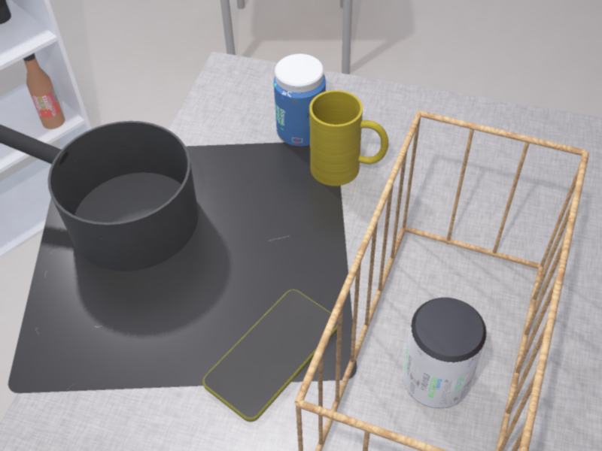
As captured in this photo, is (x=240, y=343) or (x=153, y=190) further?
(x=153, y=190)

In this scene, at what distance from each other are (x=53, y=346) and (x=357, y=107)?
46.8 cm

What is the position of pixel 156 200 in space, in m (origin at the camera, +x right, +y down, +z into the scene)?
(-0.190, -0.033, 0.987)

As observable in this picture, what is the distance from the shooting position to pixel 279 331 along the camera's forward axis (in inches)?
33.58

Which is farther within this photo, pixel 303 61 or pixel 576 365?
pixel 303 61

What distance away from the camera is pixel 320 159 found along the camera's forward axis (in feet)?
3.186

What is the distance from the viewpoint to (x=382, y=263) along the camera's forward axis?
84.2 centimetres

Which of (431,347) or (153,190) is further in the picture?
(153,190)

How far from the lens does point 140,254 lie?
0.898 meters

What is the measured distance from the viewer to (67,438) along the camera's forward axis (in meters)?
0.787

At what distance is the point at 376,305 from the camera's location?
0.876m

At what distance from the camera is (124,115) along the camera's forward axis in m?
2.419

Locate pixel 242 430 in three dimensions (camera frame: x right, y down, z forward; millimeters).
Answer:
(-62, 216, 789)

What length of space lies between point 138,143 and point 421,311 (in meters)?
0.449

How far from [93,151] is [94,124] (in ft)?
4.929

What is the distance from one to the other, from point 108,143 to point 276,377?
383mm

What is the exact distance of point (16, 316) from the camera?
6.386ft
